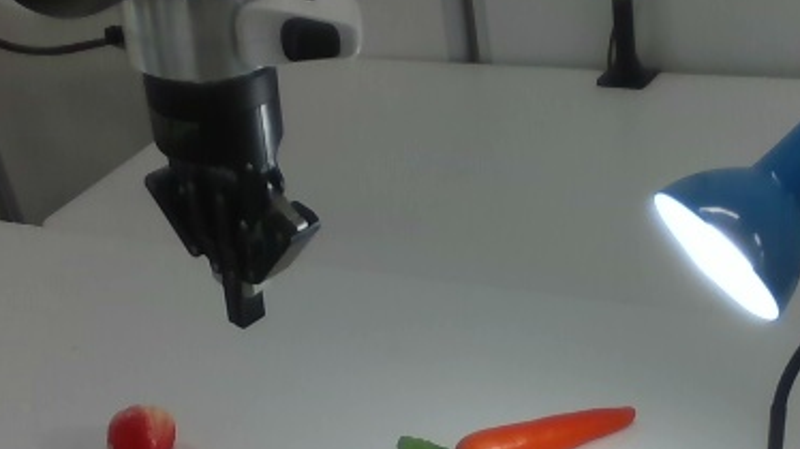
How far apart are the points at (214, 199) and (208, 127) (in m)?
0.057
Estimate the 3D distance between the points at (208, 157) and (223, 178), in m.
0.034
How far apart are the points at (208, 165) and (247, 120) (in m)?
0.034
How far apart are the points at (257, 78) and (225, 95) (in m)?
0.026
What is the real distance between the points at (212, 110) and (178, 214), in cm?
11.2
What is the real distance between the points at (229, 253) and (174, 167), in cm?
6.1
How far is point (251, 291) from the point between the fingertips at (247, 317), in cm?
3.3
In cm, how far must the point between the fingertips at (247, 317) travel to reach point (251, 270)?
5.8
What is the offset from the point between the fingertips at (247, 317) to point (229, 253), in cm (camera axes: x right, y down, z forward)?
-0.3, -3.8, -4.4
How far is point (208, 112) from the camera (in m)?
0.716
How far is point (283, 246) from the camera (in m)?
0.759
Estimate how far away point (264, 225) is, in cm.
79.8
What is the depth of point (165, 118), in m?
0.725
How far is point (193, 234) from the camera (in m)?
0.812
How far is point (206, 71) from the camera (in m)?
0.696
